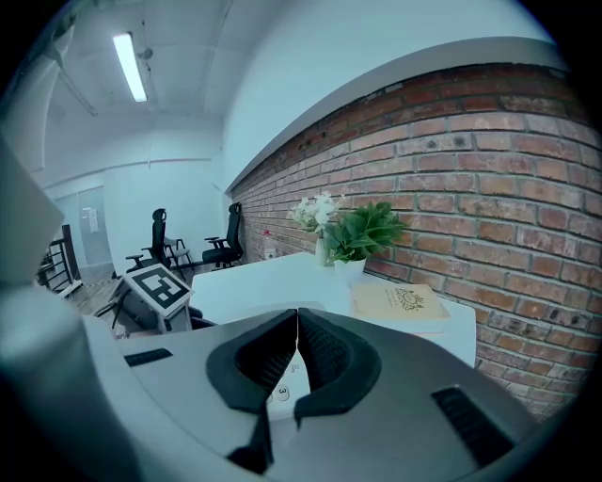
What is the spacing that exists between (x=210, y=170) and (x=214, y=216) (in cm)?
89.8

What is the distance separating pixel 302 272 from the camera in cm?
56.2

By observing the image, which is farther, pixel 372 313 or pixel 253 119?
pixel 253 119

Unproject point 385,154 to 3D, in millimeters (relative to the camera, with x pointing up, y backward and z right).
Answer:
(285, -411, 291)

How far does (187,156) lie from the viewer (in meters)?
2.069

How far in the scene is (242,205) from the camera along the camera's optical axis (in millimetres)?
1970

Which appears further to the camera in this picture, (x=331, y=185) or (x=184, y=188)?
(x=184, y=188)

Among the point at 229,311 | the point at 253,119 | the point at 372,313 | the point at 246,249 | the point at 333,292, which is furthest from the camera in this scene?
the point at 246,249

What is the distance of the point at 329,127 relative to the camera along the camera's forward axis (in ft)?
1.876

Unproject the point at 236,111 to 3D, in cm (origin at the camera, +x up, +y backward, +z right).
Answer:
(165.7, -142.1, -84.7)

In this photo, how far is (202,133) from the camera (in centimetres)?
213.0

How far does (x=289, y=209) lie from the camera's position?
0.942 m

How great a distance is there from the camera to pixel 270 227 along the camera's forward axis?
4.019 feet

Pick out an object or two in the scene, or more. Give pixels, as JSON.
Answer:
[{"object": "keypad", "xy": [279, 390]}]

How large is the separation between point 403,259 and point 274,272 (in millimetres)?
483

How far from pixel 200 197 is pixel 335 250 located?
112.58 inches

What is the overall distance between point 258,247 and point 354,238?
1.331 meters

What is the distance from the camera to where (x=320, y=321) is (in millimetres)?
86
